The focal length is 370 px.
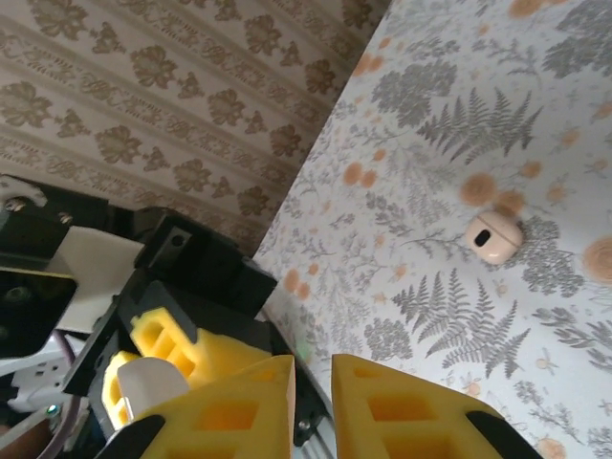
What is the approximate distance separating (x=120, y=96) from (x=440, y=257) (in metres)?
0.55

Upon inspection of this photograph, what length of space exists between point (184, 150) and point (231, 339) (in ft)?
1.97

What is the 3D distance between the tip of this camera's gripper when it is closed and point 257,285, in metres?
0.11

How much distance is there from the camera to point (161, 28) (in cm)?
58.3

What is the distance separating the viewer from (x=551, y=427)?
0.990 ft

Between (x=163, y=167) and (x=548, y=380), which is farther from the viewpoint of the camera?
(x=163, y=167)

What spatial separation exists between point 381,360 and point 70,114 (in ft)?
1.92

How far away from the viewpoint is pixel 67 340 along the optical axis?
275 mm

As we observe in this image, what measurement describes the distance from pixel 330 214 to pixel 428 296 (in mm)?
230

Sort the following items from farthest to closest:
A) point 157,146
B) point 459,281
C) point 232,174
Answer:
point 232,174
point 157,146
point 459,281

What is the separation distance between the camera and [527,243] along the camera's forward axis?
1.183 feet

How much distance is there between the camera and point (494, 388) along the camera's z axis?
1.124 ft

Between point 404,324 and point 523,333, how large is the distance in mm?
130

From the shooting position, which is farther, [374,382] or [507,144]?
[507,144]

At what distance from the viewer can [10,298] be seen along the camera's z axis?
0.453 ft

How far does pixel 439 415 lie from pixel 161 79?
673 mm

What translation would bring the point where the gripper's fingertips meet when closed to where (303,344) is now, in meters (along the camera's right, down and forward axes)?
(-0.009, 0.137, 0.466)

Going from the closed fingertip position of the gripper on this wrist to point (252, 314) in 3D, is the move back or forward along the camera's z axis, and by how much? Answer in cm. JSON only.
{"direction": "forward", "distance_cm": 10.4}

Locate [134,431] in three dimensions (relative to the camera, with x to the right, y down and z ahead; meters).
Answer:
(-0.028, 0.032, 0.059)

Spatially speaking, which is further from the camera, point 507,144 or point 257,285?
point 507,144

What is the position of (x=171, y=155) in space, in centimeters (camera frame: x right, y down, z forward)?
(-24.7, -13.3, 67.2)

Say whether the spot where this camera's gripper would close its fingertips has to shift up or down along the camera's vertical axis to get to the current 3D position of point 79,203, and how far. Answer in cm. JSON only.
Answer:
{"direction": "up", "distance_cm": 5.1}

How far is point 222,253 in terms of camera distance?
0.615 feet

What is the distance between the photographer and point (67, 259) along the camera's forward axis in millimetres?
157

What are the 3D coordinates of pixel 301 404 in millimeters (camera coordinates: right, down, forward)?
(-10, 240, 508)

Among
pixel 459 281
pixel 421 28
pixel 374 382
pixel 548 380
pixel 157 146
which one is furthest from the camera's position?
pixel 157 146

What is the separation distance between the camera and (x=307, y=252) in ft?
2.04
